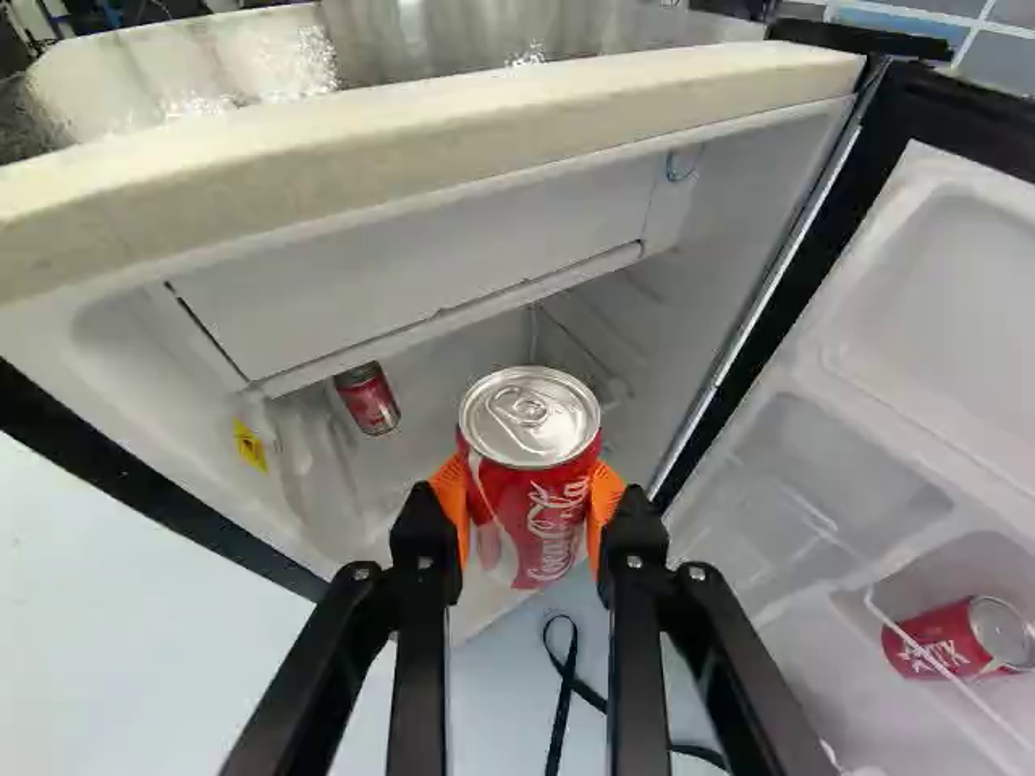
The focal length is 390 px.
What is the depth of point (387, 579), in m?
0.124
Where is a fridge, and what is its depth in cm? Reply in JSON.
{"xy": [767, 241], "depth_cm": 31.3}
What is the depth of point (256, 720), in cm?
8.3
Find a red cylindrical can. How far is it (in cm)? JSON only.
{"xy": [361, 387], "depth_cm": 45.4}
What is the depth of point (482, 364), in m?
0.745
